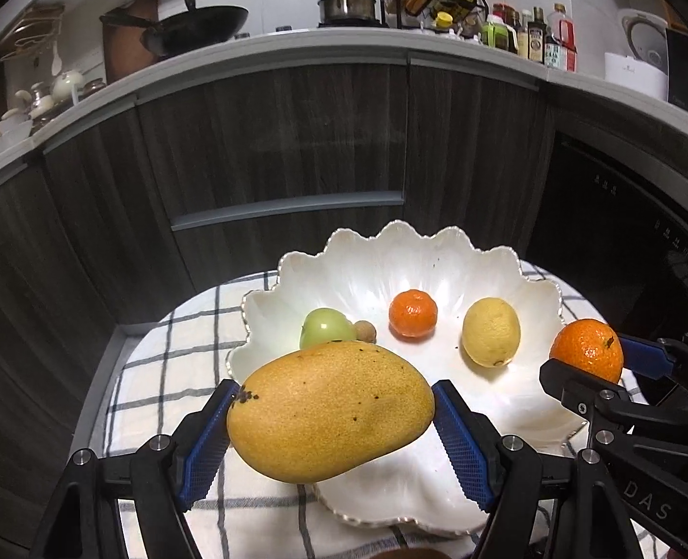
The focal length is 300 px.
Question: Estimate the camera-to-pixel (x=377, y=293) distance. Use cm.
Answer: approx. 31 cm

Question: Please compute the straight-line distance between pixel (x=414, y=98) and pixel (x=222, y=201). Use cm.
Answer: approx. 50 cm

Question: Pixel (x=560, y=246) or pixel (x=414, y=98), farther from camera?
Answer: pixel (x=560, y=246)

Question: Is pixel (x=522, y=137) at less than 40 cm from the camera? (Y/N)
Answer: N

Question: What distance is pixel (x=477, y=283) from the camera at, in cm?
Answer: approx. 29 cm

